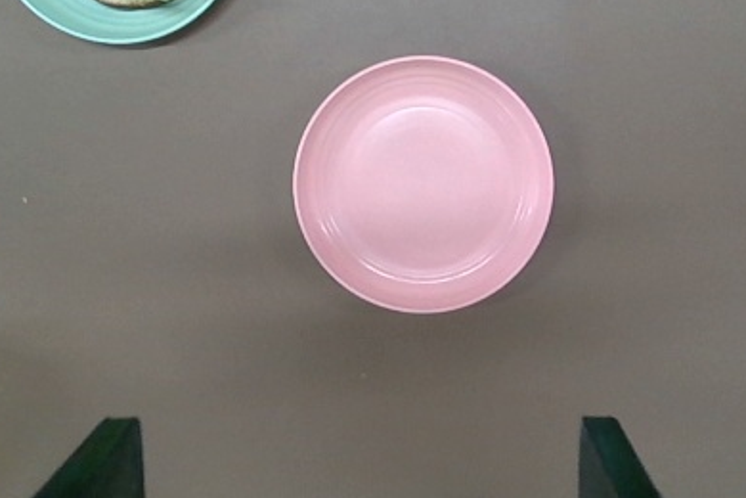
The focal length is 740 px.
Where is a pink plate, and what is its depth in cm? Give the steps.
Pixel: (423, 173)
Edges: (293, 185), (551, 185)
Apparent size = 551 - 293 = 258 px
Actual size ~ 19.7 cm
Depth = focal length * actual size / apparent size = 740 * 19.7 / 258 = 56.5 cm
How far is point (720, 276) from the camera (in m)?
0.592
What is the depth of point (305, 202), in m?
0.572
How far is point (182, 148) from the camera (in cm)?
59.0
